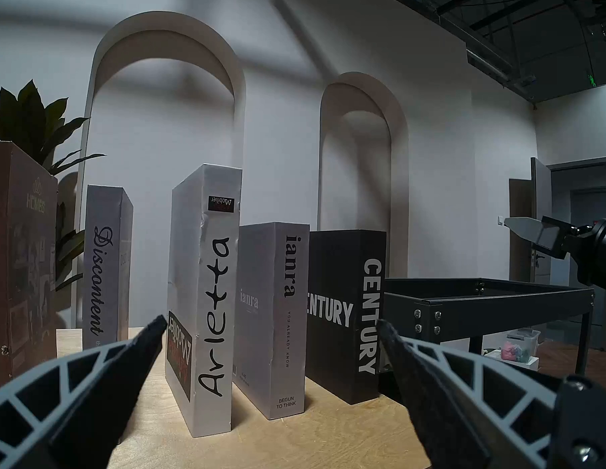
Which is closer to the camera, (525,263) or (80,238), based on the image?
(80,238)

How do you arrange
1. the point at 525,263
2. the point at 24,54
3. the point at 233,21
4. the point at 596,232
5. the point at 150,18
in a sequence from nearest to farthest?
the point at 596,232 → the point at 24,54 → the point at 150,18 → the point at 233,21 → the point at 525,263

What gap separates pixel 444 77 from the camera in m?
2.713

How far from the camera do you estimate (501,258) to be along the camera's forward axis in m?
3.408

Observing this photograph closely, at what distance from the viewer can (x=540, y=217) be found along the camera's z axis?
340.3 cm

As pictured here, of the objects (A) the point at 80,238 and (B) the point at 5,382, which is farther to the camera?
(A) the point at 80,238

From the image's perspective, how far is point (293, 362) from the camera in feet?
1.177

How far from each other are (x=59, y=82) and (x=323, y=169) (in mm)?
1604

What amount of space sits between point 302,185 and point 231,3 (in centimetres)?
113.4

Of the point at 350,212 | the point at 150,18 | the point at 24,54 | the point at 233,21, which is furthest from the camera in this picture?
the point at 350,212

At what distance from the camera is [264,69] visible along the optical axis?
72.68 inches

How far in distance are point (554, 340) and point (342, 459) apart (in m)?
4.795

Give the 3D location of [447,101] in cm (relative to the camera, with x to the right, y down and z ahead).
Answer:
(121.5, -111.4, 269.9)

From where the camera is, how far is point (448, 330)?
1.484 feet

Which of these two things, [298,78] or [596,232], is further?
[298,78]

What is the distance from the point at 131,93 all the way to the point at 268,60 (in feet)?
2.608

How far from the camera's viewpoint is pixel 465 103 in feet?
9.296

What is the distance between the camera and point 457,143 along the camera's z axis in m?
2.725

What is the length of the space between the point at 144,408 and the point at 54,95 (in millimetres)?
1580

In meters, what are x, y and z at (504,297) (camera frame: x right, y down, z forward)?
(0.336, 0.102, 0.526)

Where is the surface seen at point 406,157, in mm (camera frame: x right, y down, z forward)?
(770, -575, 2438)

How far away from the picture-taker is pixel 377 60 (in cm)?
230.8

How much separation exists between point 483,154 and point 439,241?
4.646 feet
